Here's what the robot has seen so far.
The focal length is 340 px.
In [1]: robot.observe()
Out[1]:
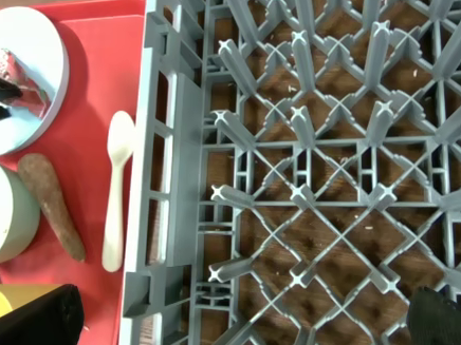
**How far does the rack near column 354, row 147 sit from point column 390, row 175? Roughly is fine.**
37 mm.

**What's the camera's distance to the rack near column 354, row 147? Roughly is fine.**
282 mm.

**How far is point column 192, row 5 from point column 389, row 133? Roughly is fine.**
214 mm.

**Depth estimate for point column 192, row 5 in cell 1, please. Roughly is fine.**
327 mm.

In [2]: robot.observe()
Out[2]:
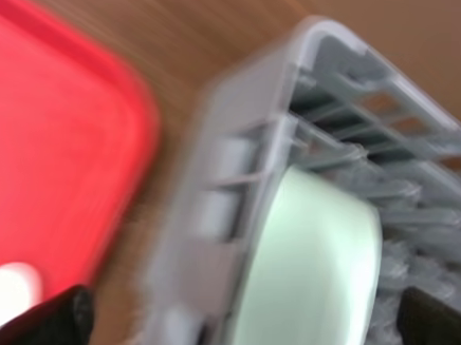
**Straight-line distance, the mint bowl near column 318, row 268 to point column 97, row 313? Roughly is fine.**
134 mm.

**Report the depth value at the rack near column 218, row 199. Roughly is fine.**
171 mm.

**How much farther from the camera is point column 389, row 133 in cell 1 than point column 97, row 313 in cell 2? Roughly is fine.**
79 mm.

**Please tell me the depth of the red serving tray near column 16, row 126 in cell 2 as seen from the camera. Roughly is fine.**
188 mm.

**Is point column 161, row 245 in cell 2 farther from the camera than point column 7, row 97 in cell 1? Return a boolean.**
False

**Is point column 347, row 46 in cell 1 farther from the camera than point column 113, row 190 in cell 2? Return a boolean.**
True

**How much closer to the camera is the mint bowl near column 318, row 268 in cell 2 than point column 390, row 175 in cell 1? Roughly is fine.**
136 mm.

